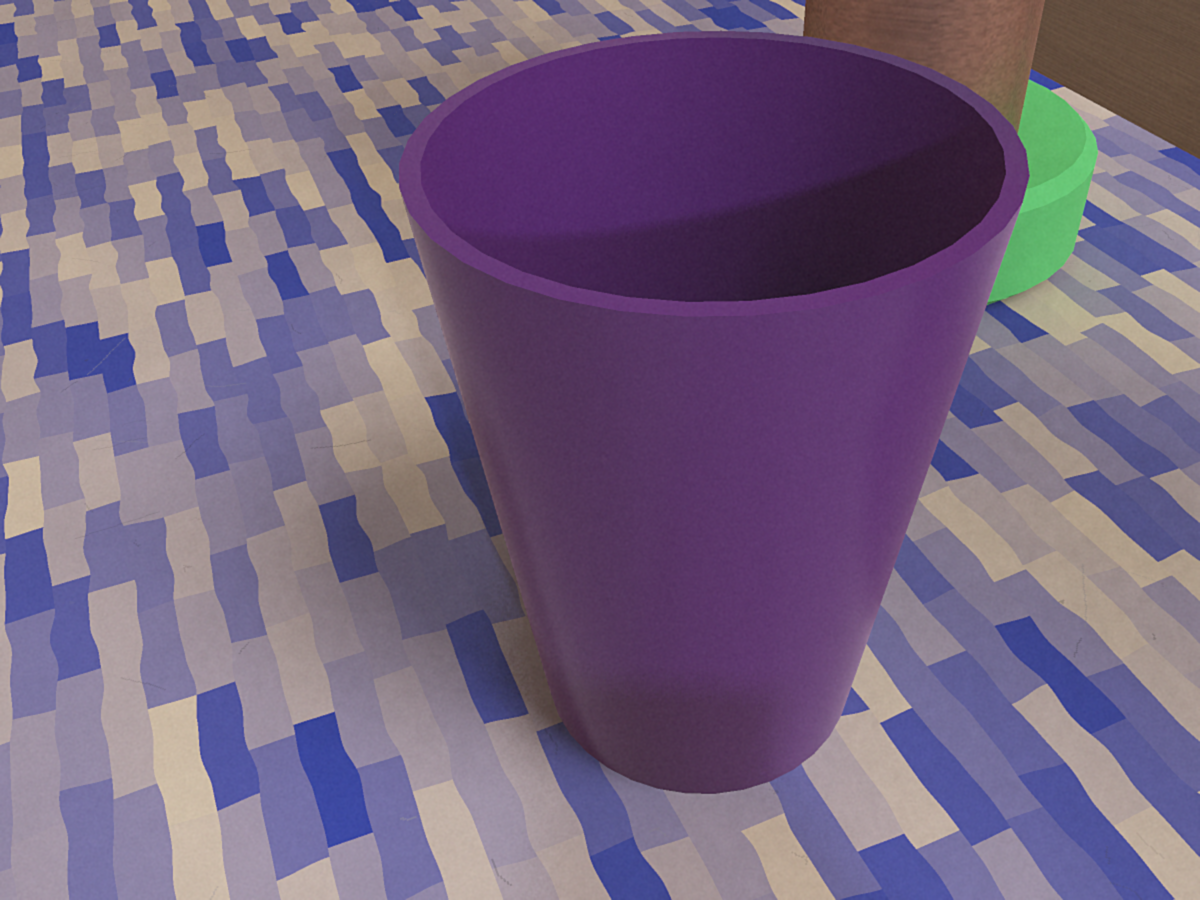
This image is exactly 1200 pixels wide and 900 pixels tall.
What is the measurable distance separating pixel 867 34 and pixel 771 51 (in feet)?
0.414

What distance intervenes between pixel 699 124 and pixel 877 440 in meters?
0.077

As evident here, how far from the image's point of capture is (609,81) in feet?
0.641

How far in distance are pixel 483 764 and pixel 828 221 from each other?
119mm

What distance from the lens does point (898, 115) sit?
0.184 m

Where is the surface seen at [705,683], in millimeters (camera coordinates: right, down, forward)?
(17, 38, 186)

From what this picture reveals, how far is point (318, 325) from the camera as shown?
0.338 meters

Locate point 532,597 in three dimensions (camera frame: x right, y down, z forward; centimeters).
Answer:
(-1.1, 2.5, 19.5)

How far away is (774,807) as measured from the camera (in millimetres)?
211

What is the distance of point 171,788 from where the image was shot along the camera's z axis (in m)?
0.219

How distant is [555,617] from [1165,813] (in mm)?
116

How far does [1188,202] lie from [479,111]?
283 millimetres

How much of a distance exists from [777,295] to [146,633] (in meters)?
0.152

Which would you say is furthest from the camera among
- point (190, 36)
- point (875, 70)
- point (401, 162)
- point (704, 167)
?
point (190, 36)

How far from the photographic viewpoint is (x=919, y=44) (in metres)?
0.300

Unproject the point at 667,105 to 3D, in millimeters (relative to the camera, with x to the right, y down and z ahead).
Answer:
(12, -60, 200)

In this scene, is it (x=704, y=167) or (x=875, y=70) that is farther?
(x=704, y=167)

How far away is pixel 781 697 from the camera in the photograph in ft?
0.633

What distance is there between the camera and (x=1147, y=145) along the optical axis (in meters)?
0.403

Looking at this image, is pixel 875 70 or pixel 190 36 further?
pixel 190 36

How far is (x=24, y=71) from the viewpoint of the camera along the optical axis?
0.499 meters

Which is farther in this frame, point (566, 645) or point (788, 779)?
point (788, 779)

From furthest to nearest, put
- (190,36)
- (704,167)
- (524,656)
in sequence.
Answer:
(190,36)
(524,656)
(704,167)
